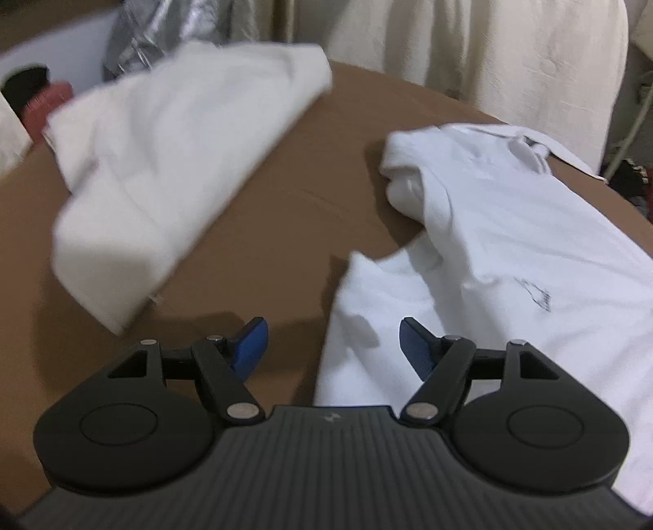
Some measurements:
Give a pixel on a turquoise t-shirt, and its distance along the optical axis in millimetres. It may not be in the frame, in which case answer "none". none
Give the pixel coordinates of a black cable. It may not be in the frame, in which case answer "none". none
Where in the image can you see a white cotton T-shirt? It may not be in the frame, in which case answer "none". (x=510, y=228)
